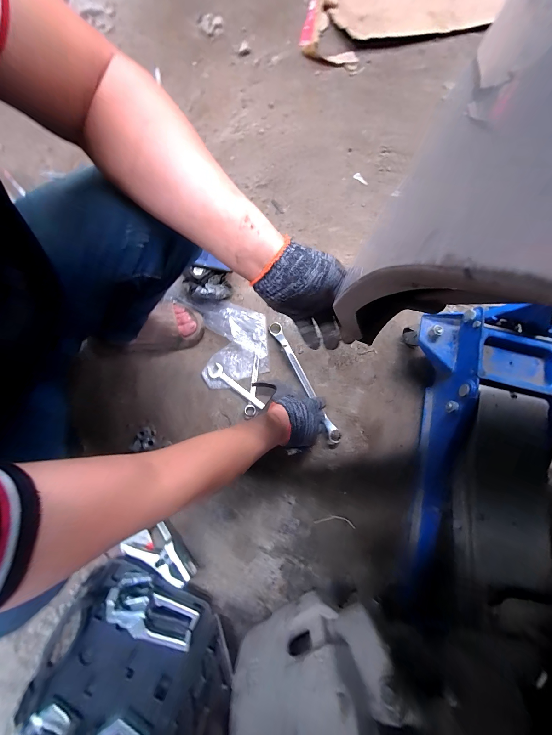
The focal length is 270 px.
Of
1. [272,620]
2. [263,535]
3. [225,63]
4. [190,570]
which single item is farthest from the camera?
[225,63]

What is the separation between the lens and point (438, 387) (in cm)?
61.1

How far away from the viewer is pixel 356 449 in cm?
63.0

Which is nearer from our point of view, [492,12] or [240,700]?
[240,700]

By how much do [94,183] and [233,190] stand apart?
0.168m

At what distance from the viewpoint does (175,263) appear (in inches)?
14.54

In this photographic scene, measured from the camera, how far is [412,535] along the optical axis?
584mm

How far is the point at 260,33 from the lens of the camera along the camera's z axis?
840 mm

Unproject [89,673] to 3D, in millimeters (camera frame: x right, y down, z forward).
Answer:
(-354, 582, 506)

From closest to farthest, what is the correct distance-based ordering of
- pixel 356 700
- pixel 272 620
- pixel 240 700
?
pixel 356 700, pixel 240 700, pixel 272 620

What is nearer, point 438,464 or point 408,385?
point 438,464

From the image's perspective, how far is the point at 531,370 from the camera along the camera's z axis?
1.791 feet

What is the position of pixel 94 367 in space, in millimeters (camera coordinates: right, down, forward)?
(-452, 1, 664)

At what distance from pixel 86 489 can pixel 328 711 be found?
25.5cm

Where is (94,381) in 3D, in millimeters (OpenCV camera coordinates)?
(-451, 35, 660)

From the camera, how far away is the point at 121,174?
0.870ft

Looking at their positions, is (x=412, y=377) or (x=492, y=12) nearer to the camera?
(x=412, y=377)

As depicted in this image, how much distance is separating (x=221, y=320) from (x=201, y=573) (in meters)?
0.562

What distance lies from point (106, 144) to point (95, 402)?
571 millimetres

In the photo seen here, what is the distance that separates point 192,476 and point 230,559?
1.221 ft

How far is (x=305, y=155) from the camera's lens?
2.612 ft

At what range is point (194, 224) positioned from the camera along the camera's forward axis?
0.907ft

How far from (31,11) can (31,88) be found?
5.3cm
